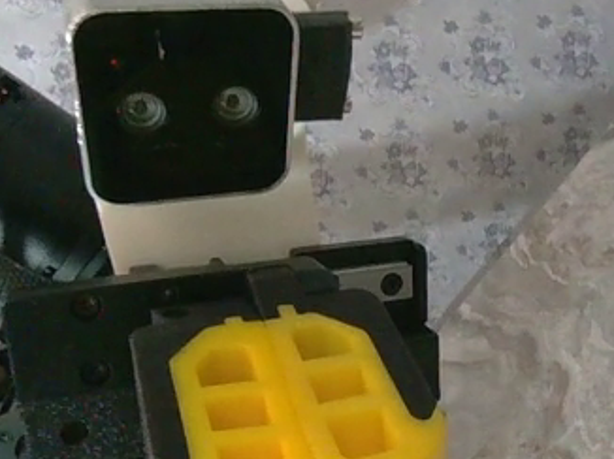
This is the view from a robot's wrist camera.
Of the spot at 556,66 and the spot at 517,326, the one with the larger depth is the spot at 556,66.
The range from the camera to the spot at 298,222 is 17.7 cm.
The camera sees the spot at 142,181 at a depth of 15.6 cm.
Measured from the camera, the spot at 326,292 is 15.7 cm away.
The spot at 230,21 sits 14.0 cm from the camera.
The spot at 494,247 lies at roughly 71.1 cm from the camera.
